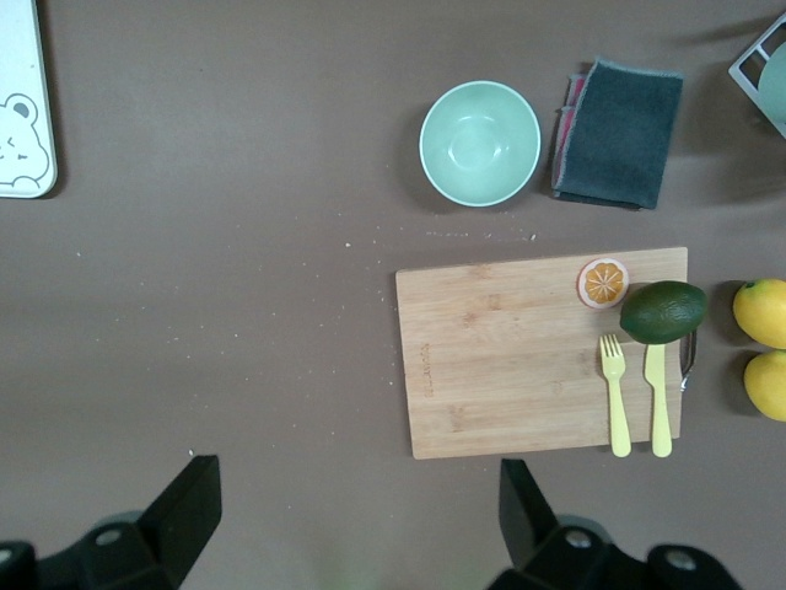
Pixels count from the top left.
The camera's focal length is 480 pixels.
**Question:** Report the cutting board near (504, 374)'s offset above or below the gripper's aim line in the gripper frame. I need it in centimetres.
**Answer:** 7.7 centimetres down

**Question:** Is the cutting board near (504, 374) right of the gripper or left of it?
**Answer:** Right

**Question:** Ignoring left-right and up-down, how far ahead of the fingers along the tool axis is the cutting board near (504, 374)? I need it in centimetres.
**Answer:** ~38.9 centimetres

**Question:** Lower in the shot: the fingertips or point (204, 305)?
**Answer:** The fingertips

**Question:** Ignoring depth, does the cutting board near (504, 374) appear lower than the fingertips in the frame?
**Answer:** No

